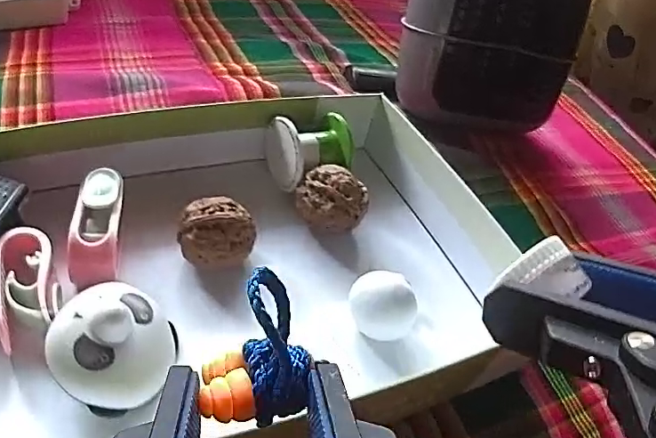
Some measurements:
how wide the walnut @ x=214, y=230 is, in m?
0.030 m.

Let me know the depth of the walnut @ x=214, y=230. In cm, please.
20.1 cm.

